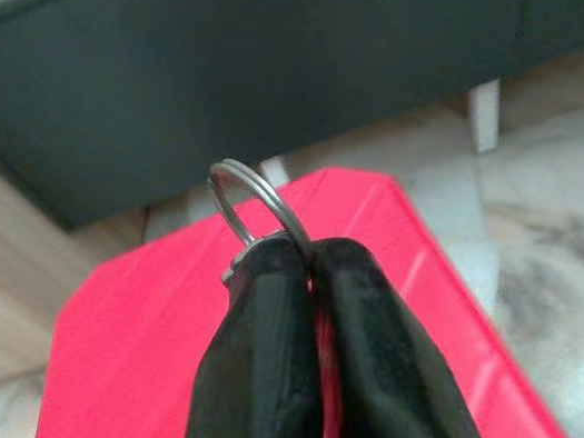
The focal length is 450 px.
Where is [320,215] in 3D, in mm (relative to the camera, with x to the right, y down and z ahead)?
(19, -2, 300)

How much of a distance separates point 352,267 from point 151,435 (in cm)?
20.9

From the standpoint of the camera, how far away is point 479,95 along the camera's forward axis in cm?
76.8

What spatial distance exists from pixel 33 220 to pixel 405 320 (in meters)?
0.77

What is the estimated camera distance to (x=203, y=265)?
0.30m

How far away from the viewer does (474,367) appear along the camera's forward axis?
202 mm

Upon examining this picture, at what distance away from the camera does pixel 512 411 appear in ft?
0.61

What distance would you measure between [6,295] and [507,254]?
0.76 meters

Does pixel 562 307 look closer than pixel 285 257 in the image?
No

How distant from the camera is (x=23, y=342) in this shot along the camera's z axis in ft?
2.33

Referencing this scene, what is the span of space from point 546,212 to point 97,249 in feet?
2.63

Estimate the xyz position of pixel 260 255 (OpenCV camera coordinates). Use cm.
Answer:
(-0.6, 0.6, 8.0)

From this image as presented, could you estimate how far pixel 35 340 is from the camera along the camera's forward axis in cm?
71.0

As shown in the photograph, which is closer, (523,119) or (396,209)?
(396,209)

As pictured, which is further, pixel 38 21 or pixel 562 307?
pixel 562 307

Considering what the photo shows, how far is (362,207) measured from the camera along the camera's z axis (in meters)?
0.29

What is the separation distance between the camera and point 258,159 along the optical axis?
71.5 cm
